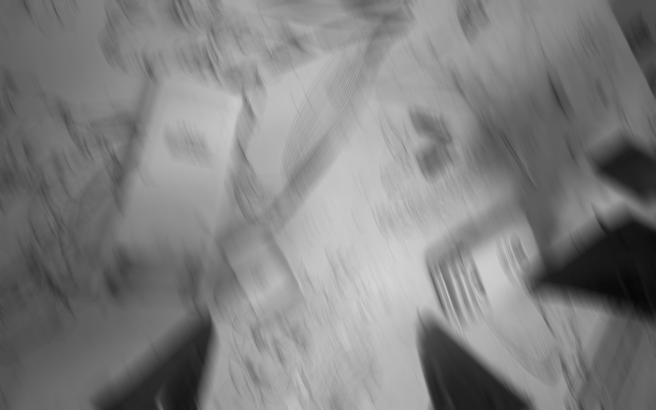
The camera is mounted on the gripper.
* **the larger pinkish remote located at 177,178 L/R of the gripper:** Left.
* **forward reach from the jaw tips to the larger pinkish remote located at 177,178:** 7.2 centimetres.
